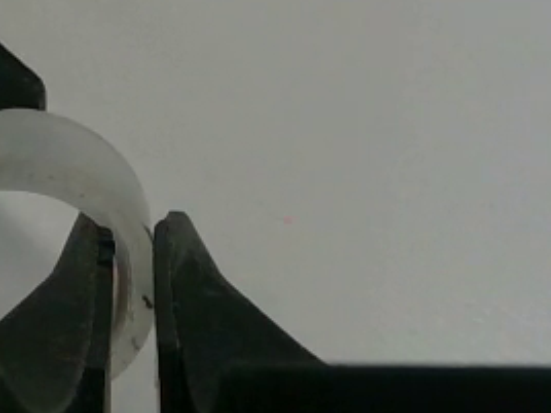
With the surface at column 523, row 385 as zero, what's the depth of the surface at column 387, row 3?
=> Around 357 mm.
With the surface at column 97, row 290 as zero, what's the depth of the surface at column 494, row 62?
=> Around 281 mm.
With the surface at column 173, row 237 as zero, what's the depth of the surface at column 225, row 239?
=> Around 229 mm.
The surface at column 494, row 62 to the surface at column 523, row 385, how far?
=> Around 367 mm.
